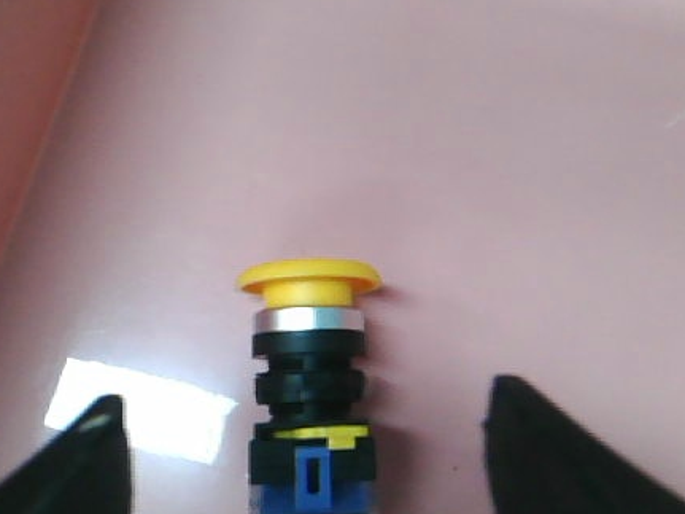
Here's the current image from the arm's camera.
Measure the straight-line distance from the spot at pixel (61, 264) to the spot at pixel (507, 93). [inches]
=> 5.7 inches.
Give a pixel on a button, and its distance along the optical axis in inches.
=> (309, 435), 7.2 inches
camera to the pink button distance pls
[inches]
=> I don't see a pink button.
